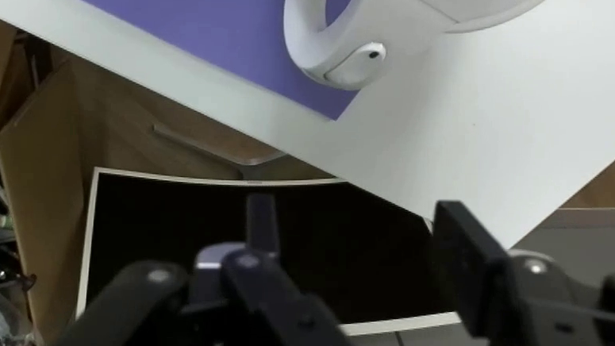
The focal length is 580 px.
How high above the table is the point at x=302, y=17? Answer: Around 103 mm.
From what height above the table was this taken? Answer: Around 418 mm.
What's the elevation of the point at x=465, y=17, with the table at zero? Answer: Around 182 mm.
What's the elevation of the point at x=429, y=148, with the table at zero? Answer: Around 0 mm.
